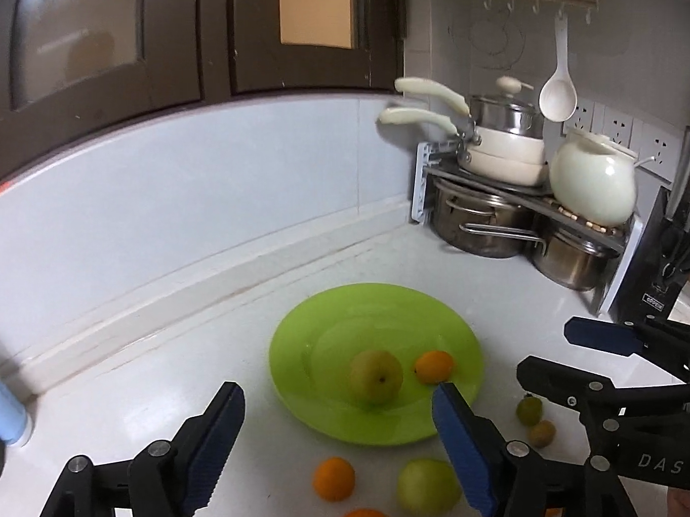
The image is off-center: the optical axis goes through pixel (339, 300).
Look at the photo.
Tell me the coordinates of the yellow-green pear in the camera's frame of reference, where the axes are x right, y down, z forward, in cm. (3.2, 6.1, 25.6)
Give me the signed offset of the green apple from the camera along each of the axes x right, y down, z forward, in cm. (5.9, 12.3, 17.6)
